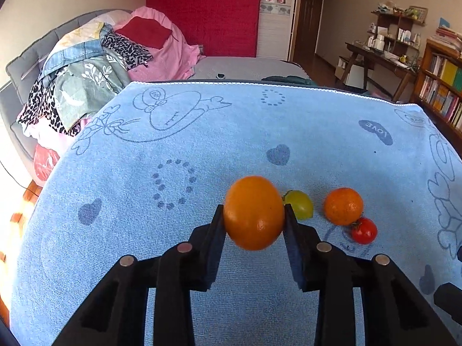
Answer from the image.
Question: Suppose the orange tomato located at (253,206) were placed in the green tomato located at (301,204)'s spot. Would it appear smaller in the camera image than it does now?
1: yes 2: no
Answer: 1: yes

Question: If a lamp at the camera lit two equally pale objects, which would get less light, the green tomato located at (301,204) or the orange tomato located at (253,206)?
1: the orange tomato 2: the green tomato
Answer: 2: the green tomato

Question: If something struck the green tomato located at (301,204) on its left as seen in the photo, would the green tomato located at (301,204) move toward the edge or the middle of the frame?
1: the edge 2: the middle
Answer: 1: the edge

